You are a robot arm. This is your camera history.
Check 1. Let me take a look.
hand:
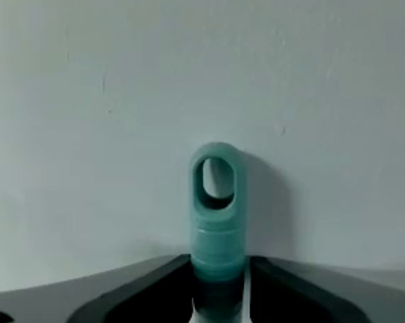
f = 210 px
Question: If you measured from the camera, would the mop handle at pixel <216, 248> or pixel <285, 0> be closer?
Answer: Pixel <285, 0>.

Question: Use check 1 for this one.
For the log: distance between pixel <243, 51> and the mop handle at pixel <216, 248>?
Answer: Around 8.2cm.

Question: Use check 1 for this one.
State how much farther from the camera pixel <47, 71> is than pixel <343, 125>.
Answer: Around 3.8cm.

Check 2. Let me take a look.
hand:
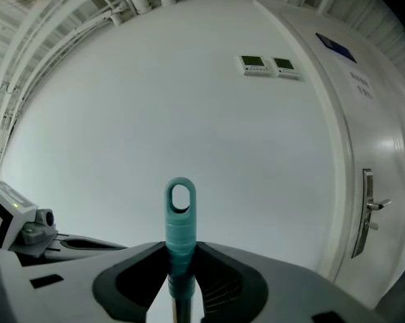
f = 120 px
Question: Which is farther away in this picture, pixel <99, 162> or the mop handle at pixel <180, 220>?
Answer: Pixel <99, 162>.

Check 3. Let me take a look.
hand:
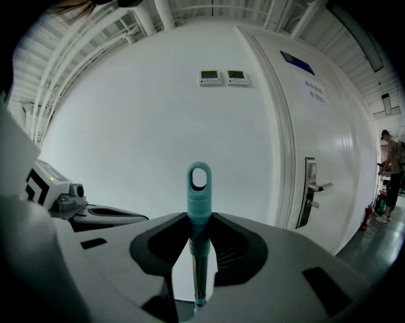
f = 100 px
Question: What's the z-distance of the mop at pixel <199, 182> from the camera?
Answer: Around 33.2cm.

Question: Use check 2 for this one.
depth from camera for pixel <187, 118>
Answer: Around 33.6cm.

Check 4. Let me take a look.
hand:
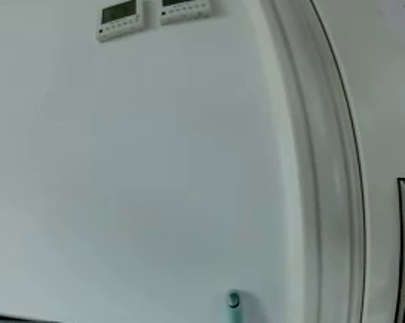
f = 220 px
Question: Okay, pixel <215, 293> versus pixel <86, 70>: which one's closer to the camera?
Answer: Pixel <215, 293>.

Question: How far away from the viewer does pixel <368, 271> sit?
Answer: Around 26.2cm.

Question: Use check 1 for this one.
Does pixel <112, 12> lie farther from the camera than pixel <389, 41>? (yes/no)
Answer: Yes.

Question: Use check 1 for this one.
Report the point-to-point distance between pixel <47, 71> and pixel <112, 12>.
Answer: Around 5.5cm.

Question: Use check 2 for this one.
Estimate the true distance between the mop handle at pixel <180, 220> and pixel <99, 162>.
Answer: Around 42.4cm.

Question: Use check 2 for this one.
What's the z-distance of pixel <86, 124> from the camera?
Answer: Around 36.7cm.

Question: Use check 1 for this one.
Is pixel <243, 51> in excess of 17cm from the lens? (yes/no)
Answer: No.

